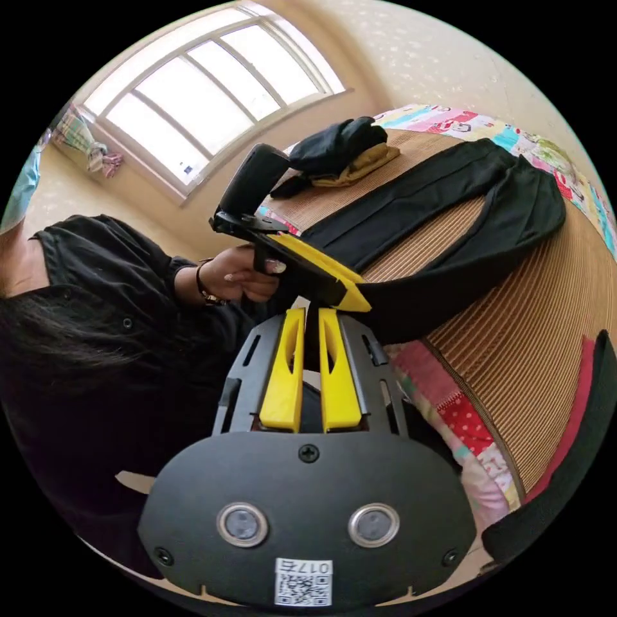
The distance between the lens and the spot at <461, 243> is 0.237 m.
